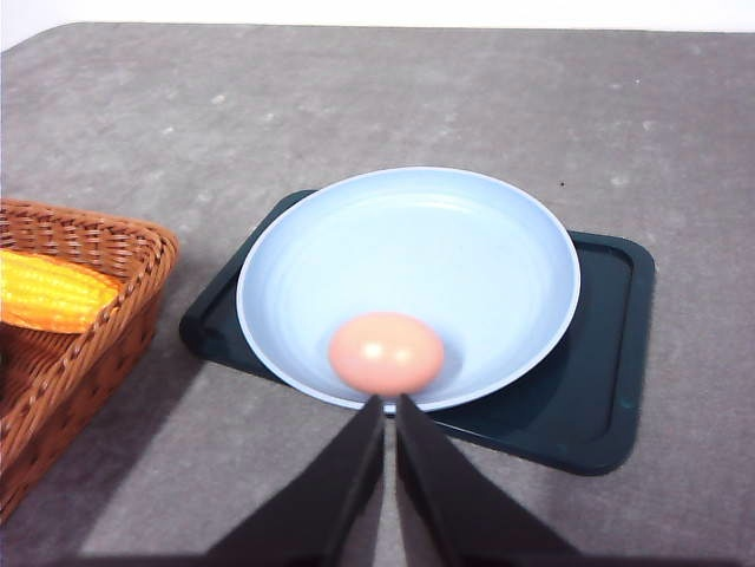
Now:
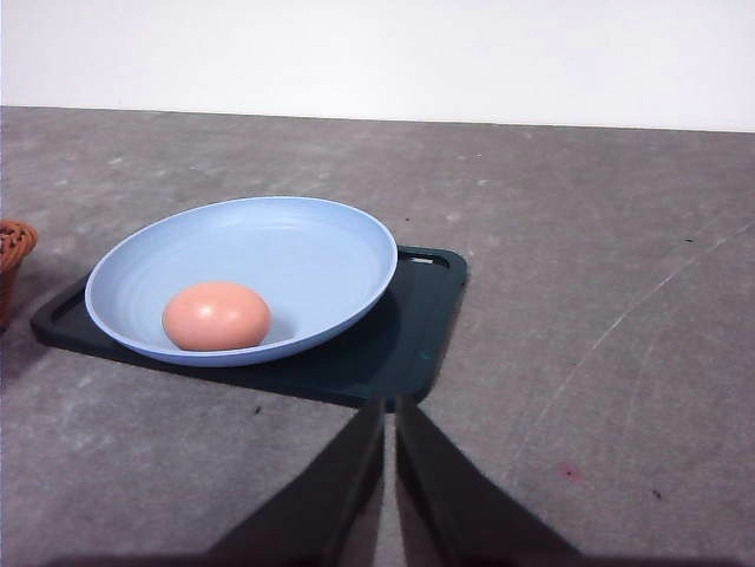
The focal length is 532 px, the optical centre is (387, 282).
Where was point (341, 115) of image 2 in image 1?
[457, 23]
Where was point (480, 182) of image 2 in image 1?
[646, 125]
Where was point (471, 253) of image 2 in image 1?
[651, 238]
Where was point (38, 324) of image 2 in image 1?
[187, 330]
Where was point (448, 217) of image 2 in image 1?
[614, 182]
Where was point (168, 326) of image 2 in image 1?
[335, 363]
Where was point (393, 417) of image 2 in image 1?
[595, 482]
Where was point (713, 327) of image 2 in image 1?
out of view
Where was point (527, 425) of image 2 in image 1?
out of view
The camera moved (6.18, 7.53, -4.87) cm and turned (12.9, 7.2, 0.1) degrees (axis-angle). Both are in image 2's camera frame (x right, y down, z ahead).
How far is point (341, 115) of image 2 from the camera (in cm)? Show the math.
Match in image 1: (457, 23)
Lens distortion: small
Without the rotation = (457, 23) rotated by (-12.9, -7.2, -0.1) degrees = (386, 160)
Disparity in x = 386 − 341 = 45 px
Pixels from centre = 386 − 387 = -1 px
Depth = (focal length × move right − pixels from centre × move ahead) / disparity = (532 × 6.18 − (-1) × (-4.87)) / 45 = (3287.76 − 4.87) / 45 = 3282.89 / 45 = 73.0 cm
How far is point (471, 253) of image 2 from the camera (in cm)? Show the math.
Match in image 1: (651, 238)
Lens distortion: small
Without the rotation = (651, 238) rotated by (-12.9, -7.2, -0.1) degrees = (573, 357)
Disparity in y = 357 − 253 = 104 px
Pixels from centre = 357 − 282 = 75 px
Depth = (focal length × move down − pixels from centre × move ahead) / disparity = (532 × 7.53 − 75 × (-4.87)) / 104 = (4005.96 − (-365.25)) / 104 = 4371.21 / 104 = 42.0 cm
